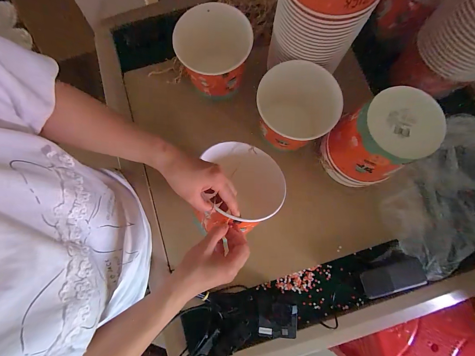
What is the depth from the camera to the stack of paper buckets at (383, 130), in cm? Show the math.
Edge pixels: (323, 168), (439, 105)
Real size across the view ≈ 25.6 cm
Size in pixels = √((439 − 323)² + (168 − 105)²) = 132 px
Focal length ≈ 240 px
Depth = focal length × real size / size in pixels = 240 × 25.6 / 132 = 46.5 cm
